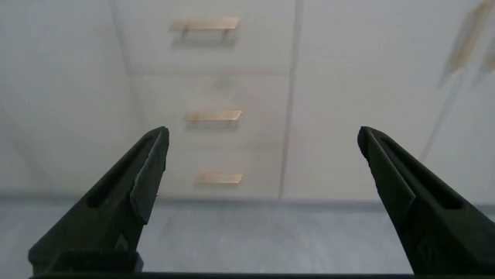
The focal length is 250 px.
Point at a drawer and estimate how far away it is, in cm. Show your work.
Location: (253, 46)
Edge pixels: (122, 37), (291, 37)
Size in pixels = 291 - 122 = 169 px
Physical size ≈ 40.1 cm
Depth = focal length · physical size / size in pixels = 250 · 40.1 / 169 = 59.3 cm
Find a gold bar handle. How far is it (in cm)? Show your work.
Location: (227, 23)
Edge pixels: (171, 25), (238, 23)
Size in pixels = √((238 - 171)² + (25 - 23)²) = 67 px
Physical size ≈ 15.5 cm
Depth = focal length · physical size / size in pixels = 250 · 15.5 / 67 = 57.8 cm
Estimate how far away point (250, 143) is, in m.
0.786
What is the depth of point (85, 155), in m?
0.840
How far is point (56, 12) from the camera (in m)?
0.575
